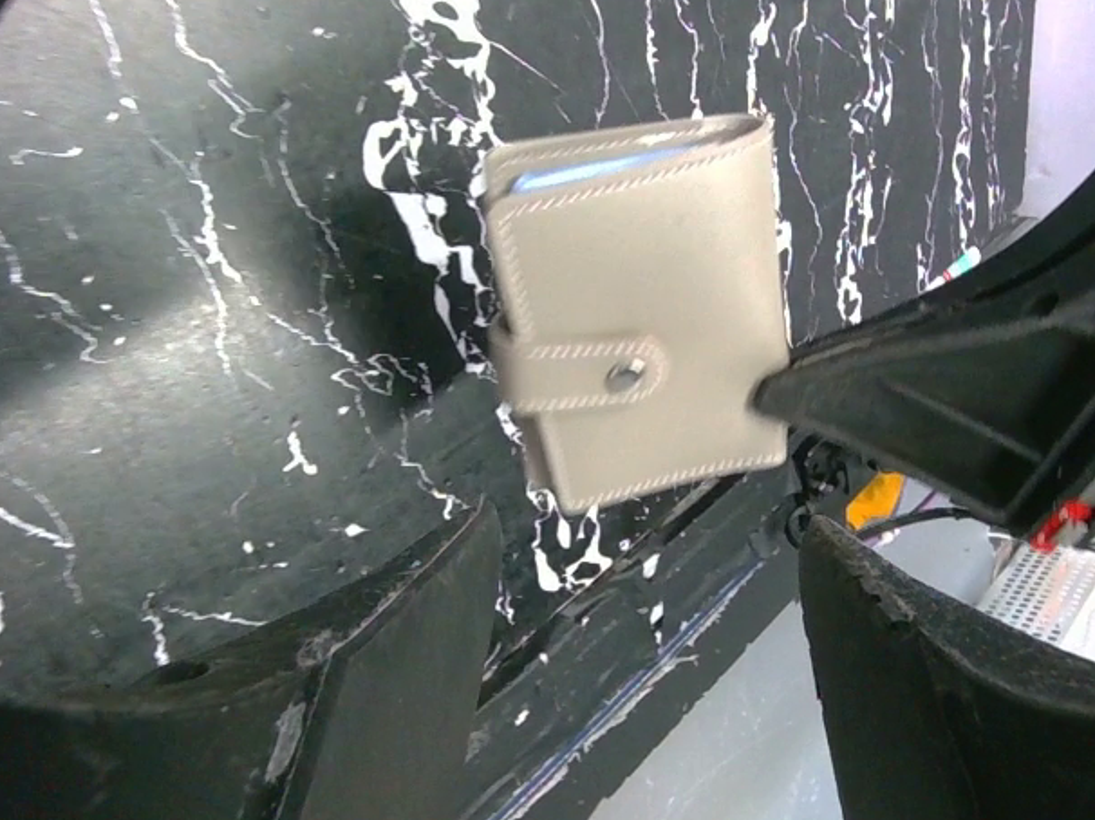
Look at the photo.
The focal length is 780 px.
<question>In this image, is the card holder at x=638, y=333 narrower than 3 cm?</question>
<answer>No</answer>
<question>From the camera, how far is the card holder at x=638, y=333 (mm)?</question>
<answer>196 mm</answer>
